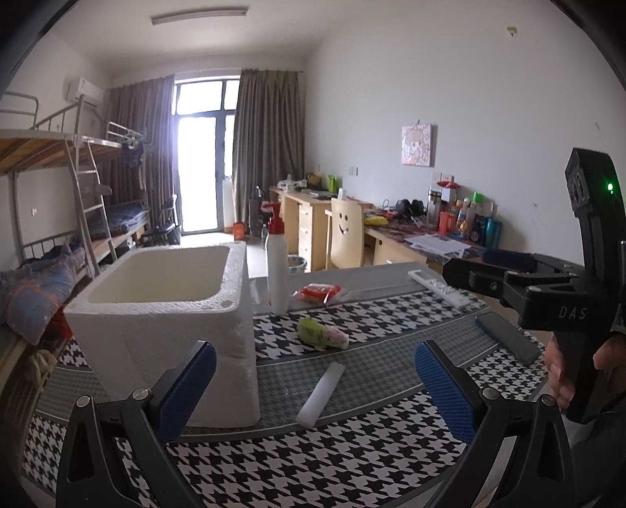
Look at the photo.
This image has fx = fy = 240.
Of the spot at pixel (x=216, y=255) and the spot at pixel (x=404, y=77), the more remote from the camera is the spot at pixel (x=404, y=77).
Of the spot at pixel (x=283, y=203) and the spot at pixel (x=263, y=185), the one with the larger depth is the spot at pixel (x=263, y=185).
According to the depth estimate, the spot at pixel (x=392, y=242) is ninety-seven centimetres from the camera.
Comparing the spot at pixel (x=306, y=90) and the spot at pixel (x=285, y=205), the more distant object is the spot at pixel (x=306, y=90).
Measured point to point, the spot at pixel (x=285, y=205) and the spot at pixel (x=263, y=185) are one hundred eighteen centimetres apart.
